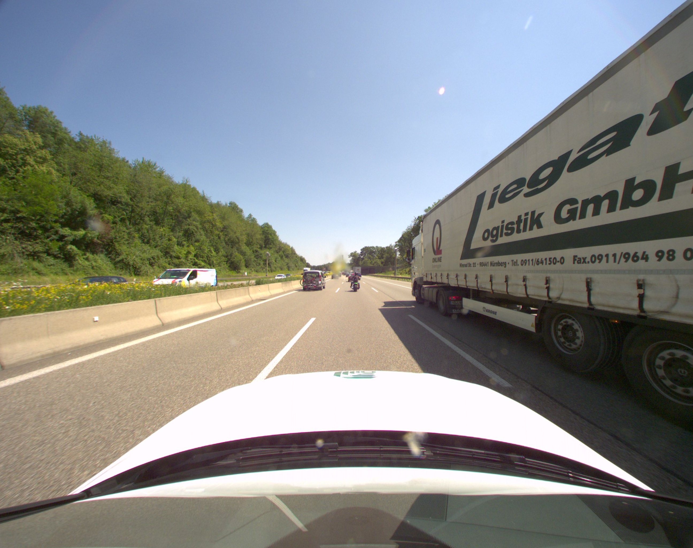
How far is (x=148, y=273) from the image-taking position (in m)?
41.2

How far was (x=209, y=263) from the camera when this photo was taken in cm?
5932

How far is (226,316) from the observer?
9.43 meters

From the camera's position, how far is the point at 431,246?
1031cm

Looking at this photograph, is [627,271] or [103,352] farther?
[103,352]

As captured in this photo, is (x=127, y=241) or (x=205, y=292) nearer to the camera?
(x=205, y=292)

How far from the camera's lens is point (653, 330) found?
2900 mm

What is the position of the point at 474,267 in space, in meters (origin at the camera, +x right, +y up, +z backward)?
(3.17, 0.12, -6.64)

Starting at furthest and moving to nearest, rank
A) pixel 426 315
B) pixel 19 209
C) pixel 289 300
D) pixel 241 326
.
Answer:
pixel 19 209
pixel 289 300
pixel 426 315
pixel 241 326

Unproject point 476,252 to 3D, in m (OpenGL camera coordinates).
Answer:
(3.17, 0.50, -6.58)

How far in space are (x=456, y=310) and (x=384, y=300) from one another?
6.66 m

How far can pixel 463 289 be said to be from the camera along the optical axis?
28.1ft

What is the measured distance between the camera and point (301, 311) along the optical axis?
1066 centimetres

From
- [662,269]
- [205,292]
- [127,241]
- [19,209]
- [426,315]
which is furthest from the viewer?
[127,241]

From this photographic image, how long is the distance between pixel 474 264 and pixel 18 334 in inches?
369

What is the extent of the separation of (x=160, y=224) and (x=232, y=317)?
184 feet

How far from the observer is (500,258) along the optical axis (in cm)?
548

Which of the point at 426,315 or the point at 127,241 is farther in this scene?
the point at 127,241

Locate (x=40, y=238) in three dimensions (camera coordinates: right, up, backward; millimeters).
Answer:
(-35175, 3745, -29332)

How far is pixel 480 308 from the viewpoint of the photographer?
7287mm

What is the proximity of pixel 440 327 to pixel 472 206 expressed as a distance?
10.9 ft

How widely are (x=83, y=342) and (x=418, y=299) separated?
11568 millimetres

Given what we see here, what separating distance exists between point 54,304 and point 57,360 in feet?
5.29
